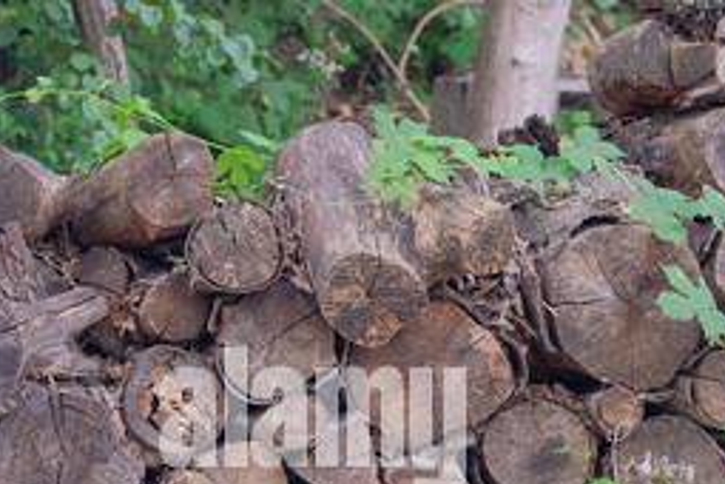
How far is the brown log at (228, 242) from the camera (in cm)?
407.4
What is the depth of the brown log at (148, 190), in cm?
408.6
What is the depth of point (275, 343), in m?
4.20
